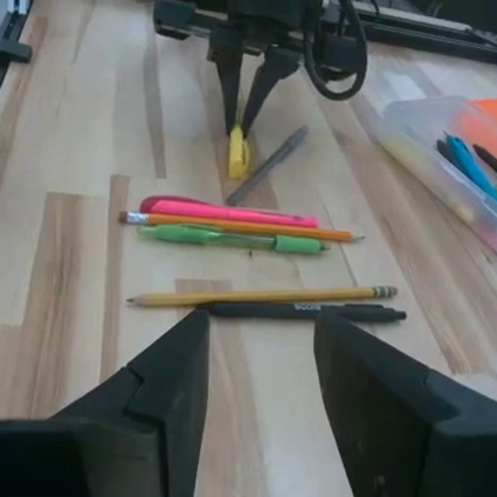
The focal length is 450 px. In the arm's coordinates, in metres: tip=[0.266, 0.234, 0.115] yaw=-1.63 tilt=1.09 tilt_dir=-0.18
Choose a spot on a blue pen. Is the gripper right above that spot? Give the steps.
Blue pen: at (460, 151)
Spot straight below the gripper: (177, 480)
Gap right in the picture ~ 0.269 m
Gap up in the picture ~ 0.325 m
Picture right, in the arm's axes = (cos(yaw), sin(yaw)) = (cos(-1.63), sin(-1.63)) = (-0.059, -0.998)
Picture up, in the arm's axes = (-sin(yaw), cos(yaw)) = (0.998, -0.059)
Move = gap right * picture right + gap up * picture up = 0.269 * (-0.059, -0.998) + 0.325 * (0.998, -0.059) = (0.308, -0.288) m
Goal = tip + move = (0.266, 0.234) + (0.308, -0.288) = (0.574, -0.054) m
Distance to move = sqrt(0.308**2 + (-0.288)**2) = 0.422 m
Lined up (within 0.02 m)? 0.422 >= 0.02, so no
